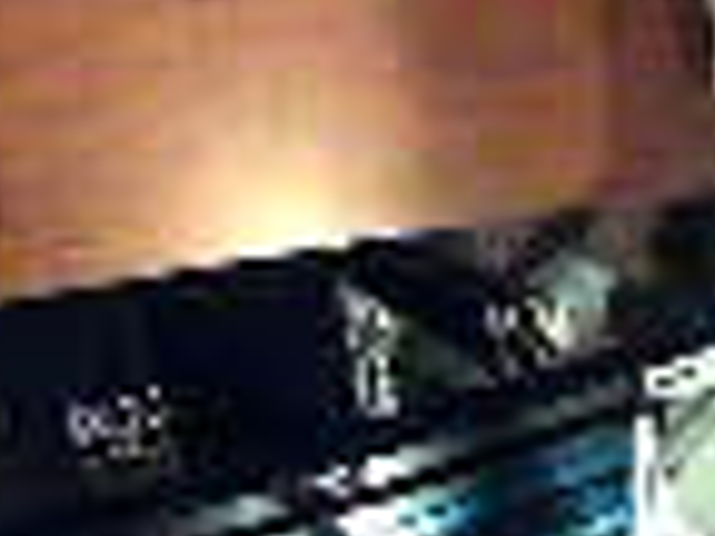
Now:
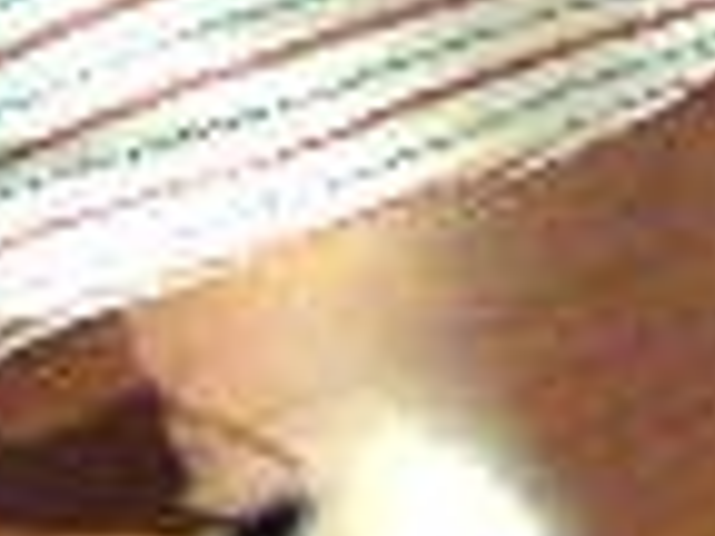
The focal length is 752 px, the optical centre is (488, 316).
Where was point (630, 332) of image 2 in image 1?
[461, 38]
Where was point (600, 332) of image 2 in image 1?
[452, 34]
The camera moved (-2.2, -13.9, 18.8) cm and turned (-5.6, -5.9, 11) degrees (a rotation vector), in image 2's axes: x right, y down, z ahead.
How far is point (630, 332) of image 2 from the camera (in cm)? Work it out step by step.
Same point in image 1: (461, 38)
Lens distortion: too large to triangulate
Estimated depth ≈ 9.0 cm
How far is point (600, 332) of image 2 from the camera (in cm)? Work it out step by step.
Same point in image 1: (452, 34)
Lens distortion: too large to triangulate
Estimated depth ≈ 8.8 cm
